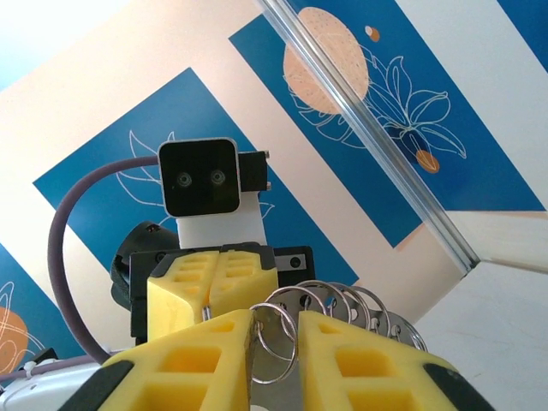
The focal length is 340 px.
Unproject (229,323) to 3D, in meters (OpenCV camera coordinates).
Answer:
(-0.010, 0.028, 0.081)

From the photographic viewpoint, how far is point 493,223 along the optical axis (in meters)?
0.655

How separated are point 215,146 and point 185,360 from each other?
12.9cm

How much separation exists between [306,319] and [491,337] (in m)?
0.628

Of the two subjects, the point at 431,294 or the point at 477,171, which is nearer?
the point at 477,171

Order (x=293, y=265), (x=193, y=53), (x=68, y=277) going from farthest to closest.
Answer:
(x=193, y=53) > (x=68, y=277) > (x=293, y=265)

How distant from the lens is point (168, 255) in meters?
0.178

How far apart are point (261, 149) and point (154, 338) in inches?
25.91

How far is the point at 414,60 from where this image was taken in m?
0.546

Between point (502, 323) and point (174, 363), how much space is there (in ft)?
2.207

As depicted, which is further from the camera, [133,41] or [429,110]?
[133,41]

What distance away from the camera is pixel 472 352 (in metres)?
0.561

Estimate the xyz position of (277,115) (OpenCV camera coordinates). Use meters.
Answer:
(0.013, -0.205, 0.764)

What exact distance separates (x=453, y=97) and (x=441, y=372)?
0.573 m

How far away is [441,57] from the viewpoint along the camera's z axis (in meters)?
0.499

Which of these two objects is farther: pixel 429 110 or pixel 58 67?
pixel 58 67

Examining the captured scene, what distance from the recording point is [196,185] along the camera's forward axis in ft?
0.608

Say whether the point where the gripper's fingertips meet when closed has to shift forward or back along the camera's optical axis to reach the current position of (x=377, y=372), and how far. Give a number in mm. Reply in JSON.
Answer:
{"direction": "back", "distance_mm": 23}

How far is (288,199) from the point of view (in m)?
0.762

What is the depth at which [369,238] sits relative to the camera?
785 millimetres

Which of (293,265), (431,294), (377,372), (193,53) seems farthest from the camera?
(431,294)

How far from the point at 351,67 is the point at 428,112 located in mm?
197

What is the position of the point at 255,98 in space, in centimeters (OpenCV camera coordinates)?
(-3.8, -24.2, 75.8)

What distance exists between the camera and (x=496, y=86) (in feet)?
1.495

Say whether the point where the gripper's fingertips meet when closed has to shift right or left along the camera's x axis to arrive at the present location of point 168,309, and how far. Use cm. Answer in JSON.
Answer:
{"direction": "left", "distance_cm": 3.7}

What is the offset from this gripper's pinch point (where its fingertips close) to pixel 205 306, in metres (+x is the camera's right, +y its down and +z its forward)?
(-0.023, -0.002, 0.012)

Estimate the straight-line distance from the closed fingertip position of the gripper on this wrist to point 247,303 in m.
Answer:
0.026
